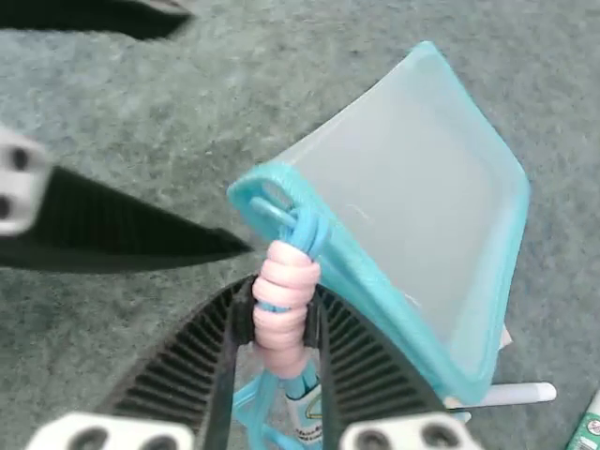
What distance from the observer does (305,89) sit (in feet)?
0.956

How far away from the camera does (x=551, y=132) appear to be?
0.329 meters

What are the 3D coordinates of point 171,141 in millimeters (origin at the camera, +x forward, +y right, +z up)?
(264, -86, 53)

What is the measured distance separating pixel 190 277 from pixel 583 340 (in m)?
0.273

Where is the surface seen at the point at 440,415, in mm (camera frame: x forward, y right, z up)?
(76, 24, -34)

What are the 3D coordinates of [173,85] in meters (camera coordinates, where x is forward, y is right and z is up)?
(0.272, -0.087, 0.089)

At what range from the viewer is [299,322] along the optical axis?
0.383 ft

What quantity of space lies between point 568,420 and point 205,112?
1.039ft

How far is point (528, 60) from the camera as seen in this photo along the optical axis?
33.9 centimetres

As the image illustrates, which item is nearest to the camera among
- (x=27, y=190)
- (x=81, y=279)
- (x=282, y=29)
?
(x=27, y=190)

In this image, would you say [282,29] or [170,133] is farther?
[282,29]

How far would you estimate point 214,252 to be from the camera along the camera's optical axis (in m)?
0.126

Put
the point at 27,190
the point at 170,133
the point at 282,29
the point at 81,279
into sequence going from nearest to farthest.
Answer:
1. the point at 27,190
2. the point at 81,279
3. the point at 170,133
4. the point at 282,29

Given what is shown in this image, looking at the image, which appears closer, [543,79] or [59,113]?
[59,113]

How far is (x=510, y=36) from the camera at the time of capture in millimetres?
340

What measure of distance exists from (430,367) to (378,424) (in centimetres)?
9.9

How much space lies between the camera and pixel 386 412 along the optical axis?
3.19 inches

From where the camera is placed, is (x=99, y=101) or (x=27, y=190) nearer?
(x=27, y=190)

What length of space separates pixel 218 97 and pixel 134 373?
22.3 cm

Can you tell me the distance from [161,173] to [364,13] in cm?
19.0

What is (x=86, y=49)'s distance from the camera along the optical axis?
0.866 feet

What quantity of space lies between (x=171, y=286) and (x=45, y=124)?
121 mm

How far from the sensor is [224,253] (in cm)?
13.0
